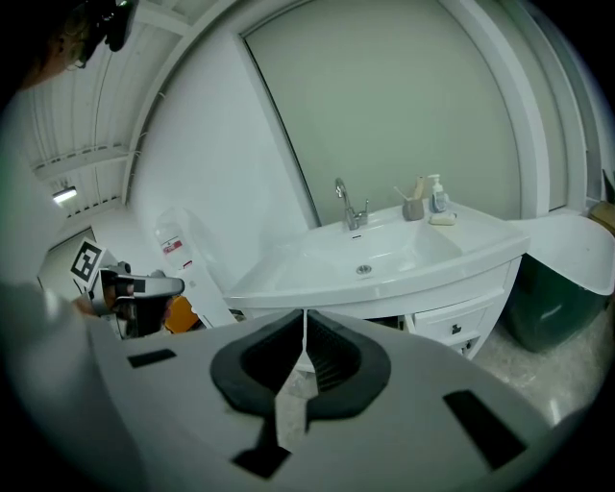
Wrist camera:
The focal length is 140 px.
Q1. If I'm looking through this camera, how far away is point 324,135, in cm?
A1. 73 centimeters

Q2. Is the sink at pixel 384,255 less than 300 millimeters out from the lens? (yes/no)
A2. no

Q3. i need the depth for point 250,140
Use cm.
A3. 72 centimeters

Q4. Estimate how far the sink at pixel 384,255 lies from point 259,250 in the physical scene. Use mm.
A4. 822 millimeters

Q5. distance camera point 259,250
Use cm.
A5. 104 centimeters

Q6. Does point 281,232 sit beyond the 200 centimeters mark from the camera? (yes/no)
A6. no

